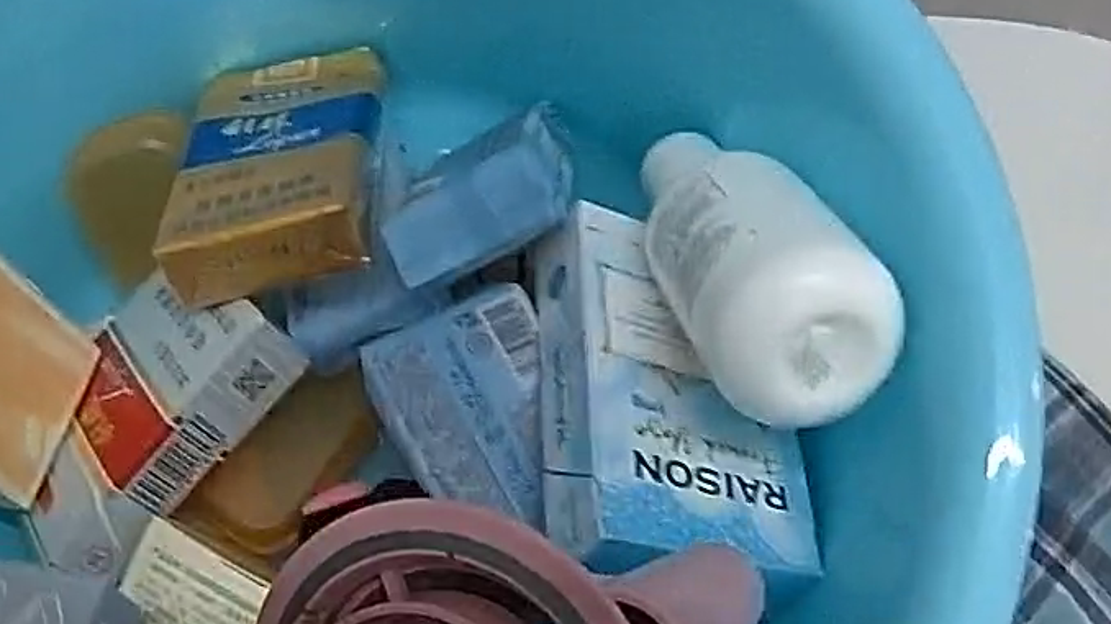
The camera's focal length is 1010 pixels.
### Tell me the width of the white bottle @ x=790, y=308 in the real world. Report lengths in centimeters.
4 centimeters

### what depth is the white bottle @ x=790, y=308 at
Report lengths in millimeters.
176 millimeters

